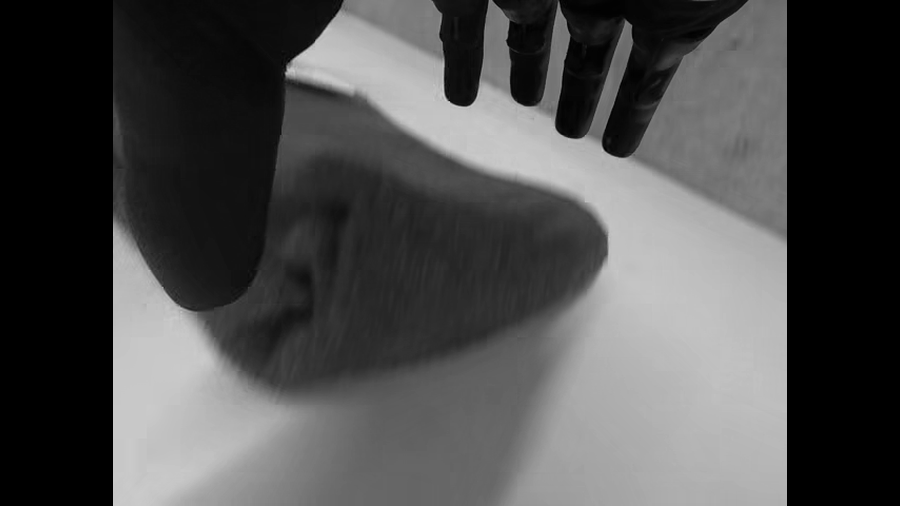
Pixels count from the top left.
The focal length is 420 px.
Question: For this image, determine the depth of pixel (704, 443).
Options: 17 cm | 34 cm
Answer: 17 cm

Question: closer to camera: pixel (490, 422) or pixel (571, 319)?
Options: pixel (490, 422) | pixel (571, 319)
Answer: pixel (490, 422)

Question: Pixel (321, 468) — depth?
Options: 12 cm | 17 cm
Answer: 12 cm

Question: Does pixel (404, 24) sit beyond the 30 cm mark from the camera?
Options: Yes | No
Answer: Yes

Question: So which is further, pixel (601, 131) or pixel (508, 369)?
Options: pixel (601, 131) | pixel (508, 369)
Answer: pixel (601, 131)

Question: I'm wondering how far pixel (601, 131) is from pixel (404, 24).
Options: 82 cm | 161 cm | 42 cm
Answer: 42 cm

